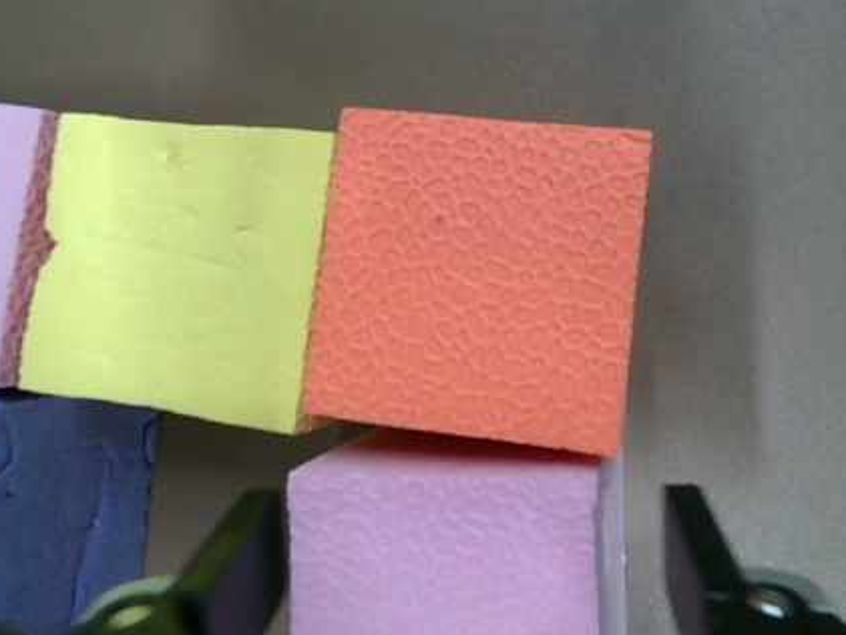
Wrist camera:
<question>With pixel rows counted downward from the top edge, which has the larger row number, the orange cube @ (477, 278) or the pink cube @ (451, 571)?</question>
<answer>The pink cube.</answer>
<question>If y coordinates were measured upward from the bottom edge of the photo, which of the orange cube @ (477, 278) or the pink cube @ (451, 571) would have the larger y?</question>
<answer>The orange cube.</answer>
